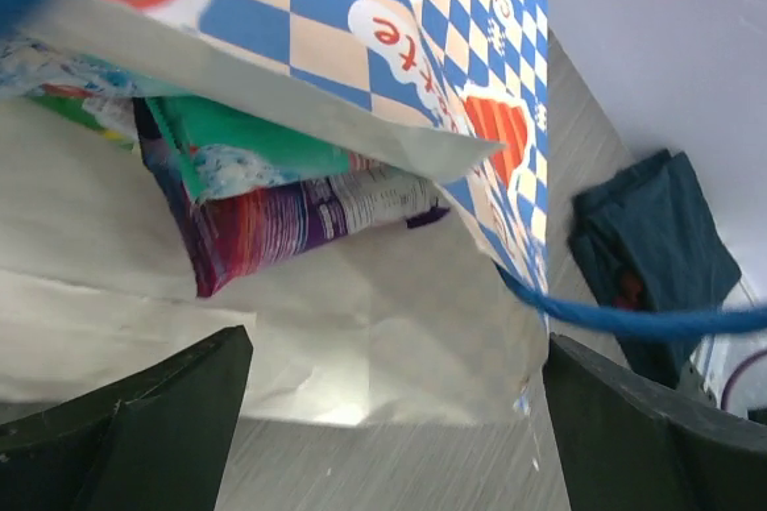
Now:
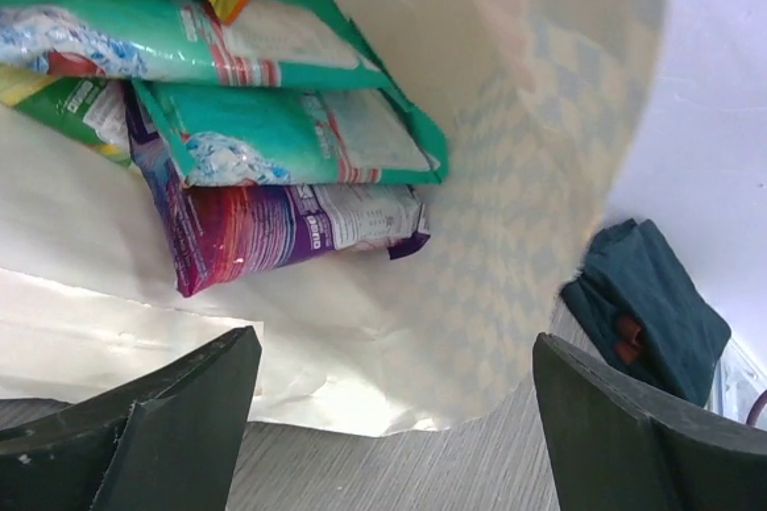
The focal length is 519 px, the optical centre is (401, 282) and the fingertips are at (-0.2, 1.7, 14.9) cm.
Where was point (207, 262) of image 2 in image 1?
[224, 262]
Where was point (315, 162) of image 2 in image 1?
[325, 160]
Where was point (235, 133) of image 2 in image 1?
[242, 142]
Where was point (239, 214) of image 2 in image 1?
[252, 211]
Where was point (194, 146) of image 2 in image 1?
[202, 162]
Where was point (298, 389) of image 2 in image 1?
[284, 382]
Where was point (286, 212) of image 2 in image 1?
[299, 204]
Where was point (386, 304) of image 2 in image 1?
[382, 290]
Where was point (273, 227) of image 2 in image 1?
[286, 221]
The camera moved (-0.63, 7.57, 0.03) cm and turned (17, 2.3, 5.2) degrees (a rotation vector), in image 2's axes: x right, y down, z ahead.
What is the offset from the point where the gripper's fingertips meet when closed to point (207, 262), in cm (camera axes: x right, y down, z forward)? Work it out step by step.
In image 1: (224, 262)
Lens distortion: small
With the camera's turn undone = (224, 262) rotated by (-17, -2.3, -5.2) degrees = (199, 438)
Disparity in y = 438 - 262 = 176 px
Pixels from centre = 438 - 282 = 156 px
Depth = (focal length · move down - pixels from centre · move ahead) / disparity = (519 · 7.57 - 156 · 0.03) / 176 = (3928.83 - 4.68) / 176 = 3924.15 / 176 = 22.3 cm
Right of the camera = (x - centre x) · depth / focal length = (207 - 401) · 22.3 / 519 = -8.3 cm
Down from the camera = (y - centre y) · depth / focal length = (262 - 282) · 22.3 / 519 = -0.9 cm
Offset = (right, down, depth) - fingertips = (-8.3, -0.9, 22.3) - (-0.2, 1.7, 14.9) = (-8.1, -2.6, 7.4) cm
Between the fingers? no
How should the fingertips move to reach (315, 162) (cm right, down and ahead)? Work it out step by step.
In image 1: (325, 160)
Lens distortion: small
With the camera's turn undone = (325, 160) rotated by (-17, -2.3, -5.2) degrees = (302, 324)
Disparity in y = 324 - 162 = 162 px
Pixels from centre = 324 - 282 = 42 px
Depth = (focal length · move down - pixels from centre · move ahead) / disparity = (519 · 7.57 - 42 · 0.03) / 162 = (3928.83 - 1.26) / 162 = 3927.57 / 162 = 24.2 cm
Right of the camera = (x - centre x) · depth / focal length = (315 - 401) · 24.2 / 519 = -4.0 cm
Down from the camera = (y - centre y) · depth / focal length = (162 - 282) · 24.2 / 519 = -5.6 cm
Offset = (right, down, depth) - fingertips = (-4.0, -5.6, 24.2) - (-0.2, 1.7, 14.9) = (-3.8, -7.3, 9.3) cm
Between the fingers? no
